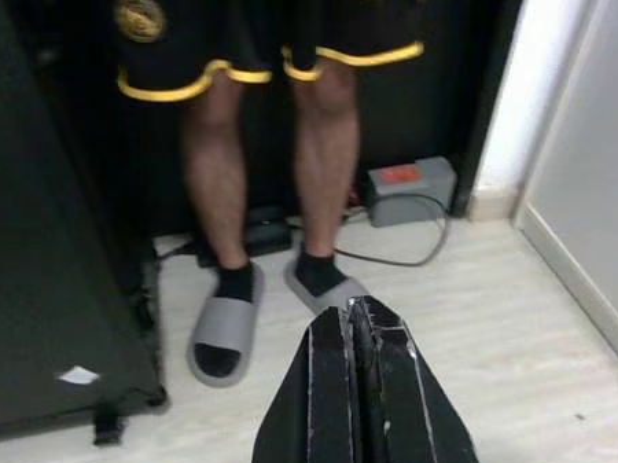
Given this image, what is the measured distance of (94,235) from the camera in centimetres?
58.1

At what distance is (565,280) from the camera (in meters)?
1.056

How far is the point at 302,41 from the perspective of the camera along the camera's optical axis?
637mm

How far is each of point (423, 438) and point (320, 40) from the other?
63.6cm

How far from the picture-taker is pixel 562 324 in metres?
1.014

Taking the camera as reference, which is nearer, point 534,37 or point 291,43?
point 291,43

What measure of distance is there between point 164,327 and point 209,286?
0.397 ft

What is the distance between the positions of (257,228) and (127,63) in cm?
55.0

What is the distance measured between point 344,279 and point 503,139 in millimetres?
415

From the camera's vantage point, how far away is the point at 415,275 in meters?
1.104

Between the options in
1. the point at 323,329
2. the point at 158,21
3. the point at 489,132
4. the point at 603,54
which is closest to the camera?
the point at 323,329

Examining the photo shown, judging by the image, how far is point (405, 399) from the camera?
7.5cm

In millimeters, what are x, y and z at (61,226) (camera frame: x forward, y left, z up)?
(560, 246, 5)

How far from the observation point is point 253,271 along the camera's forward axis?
40.28 inches

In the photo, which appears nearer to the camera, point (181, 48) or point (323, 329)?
point (323, 329)

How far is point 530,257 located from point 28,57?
3.191 feet

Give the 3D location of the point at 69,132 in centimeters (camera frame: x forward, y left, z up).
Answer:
(53.1, 22.3, 9.2)

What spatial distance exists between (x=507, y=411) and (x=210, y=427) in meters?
0.478

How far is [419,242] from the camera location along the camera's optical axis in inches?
46.02

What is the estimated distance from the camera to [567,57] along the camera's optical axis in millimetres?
978

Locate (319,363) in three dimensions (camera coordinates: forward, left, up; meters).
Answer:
(0.082, -0.002, -0.019)

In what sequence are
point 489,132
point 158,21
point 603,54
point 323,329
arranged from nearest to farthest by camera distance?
point 323,329 < point 158,21 < point 603,54 < point 489,132

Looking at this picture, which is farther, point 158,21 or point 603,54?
point 603,54
